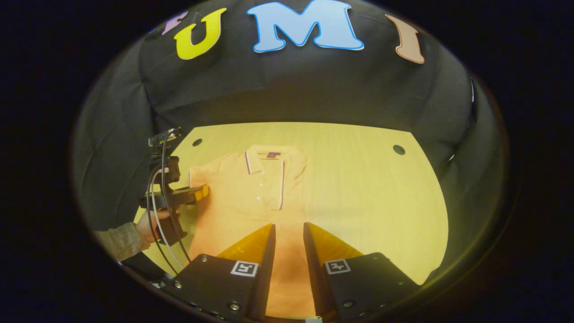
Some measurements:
How far would I have to move to get from the point at <353, 146> to the pale wood-grain worktop at <367, 188> in a straight line? In meters, please. Digits only.

0.188

How far does the camera sit from the pale wood-grain worktop at <367, 188>? In meters, please. Digits only.

0.336

The point at <302, 76> and the point at <289, 190>: which of them is farther from the lens?

point at <302, 76>

